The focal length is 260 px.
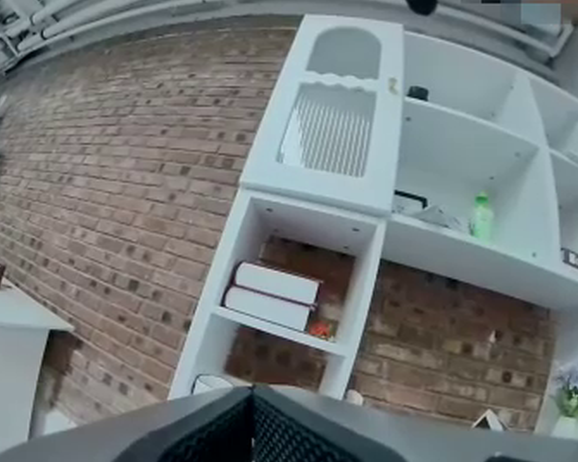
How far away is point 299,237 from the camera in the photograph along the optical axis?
68.2 centimetres

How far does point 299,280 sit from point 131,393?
71.6 centimetres

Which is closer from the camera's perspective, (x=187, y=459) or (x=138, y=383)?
(x=187, y=459)

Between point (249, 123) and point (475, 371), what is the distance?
1150 millimetres

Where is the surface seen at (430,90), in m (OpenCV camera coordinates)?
(0.492, -0.485, 0.817)

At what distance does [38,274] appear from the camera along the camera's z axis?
0.842 meters

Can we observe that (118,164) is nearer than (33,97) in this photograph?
Yes

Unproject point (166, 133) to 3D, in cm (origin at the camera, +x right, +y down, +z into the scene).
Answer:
(-51.4, -43.4, 102.3)

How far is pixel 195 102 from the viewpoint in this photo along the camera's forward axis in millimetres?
1072

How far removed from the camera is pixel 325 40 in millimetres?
689

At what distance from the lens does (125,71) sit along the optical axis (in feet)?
4.114

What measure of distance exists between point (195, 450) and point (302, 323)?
1.411 ft

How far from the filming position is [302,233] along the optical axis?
25.67 inches

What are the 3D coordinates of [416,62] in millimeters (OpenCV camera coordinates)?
(420, -543, 752)

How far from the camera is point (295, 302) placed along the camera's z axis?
484 millimetres

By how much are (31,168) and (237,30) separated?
1428 mm

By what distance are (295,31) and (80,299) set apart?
1.614 metres

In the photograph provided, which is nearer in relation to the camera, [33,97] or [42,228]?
[42,228]

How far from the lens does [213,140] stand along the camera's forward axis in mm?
983

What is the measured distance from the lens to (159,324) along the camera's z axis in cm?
74.5

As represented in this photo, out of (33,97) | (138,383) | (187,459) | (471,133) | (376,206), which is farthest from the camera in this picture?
(33,97)

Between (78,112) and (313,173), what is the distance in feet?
5.060

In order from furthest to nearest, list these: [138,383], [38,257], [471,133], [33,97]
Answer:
[33,97], [38,257], [138,383], [471,133]
